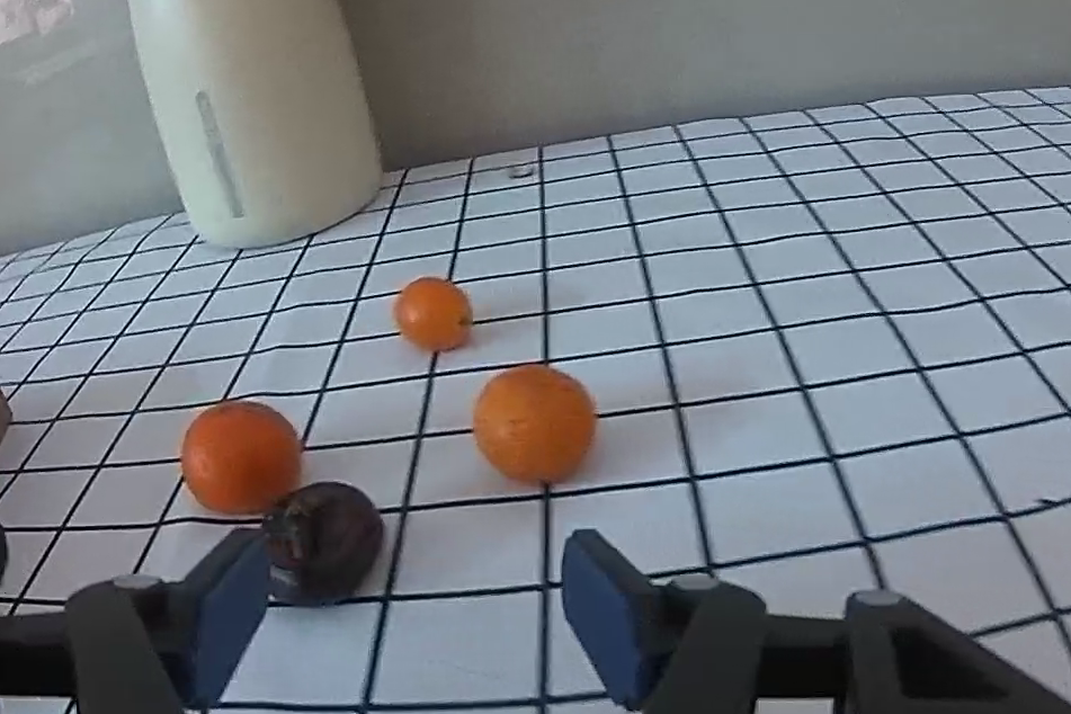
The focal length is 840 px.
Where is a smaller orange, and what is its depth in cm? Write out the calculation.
Pixel: (434, 312)
Endpoints: (393, 314), (472, 314)
Span in the image = 472 − 393 = 79 px
Physical span ≈ 3.3 cm
Depth = focal length × physical span ÷ span in the image = 840 × 3.3 ÷ 79 = 35.1 cm
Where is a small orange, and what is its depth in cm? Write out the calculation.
Pixel: (534, 414)
Endpoints: (473, 424), (595, 424)
Span in the image = 595 − 473 = 122 px
Physical span ≈ 3.9 cm
Depth = focal length × physical span ÷ span in the image = 840 × 3.9 ÷ 122 = 26.9 cm
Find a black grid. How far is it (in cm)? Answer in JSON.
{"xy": [1009, 358], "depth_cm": 25.5}
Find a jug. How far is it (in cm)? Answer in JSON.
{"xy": [246, 53], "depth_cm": 45.1}
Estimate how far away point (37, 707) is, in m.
0.22
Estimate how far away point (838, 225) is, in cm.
37.1
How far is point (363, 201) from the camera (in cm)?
52.0
